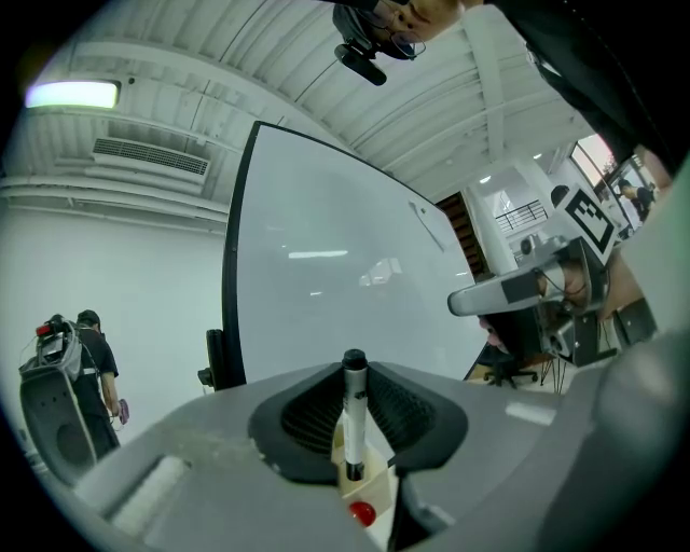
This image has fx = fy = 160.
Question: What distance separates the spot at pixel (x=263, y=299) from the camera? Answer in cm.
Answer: About 21.7 centimeters.

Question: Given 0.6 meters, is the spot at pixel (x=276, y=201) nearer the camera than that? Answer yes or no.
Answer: Yes.

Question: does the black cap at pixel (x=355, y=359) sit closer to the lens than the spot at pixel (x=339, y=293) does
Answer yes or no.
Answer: Yes.

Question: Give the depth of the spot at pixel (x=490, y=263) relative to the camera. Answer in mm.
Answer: It's about 2794 millimeters away.

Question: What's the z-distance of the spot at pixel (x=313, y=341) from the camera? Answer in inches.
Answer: It's about 9.4 inches away.

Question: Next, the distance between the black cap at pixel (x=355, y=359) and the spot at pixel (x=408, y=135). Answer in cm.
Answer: I get 207.0 centimeters.

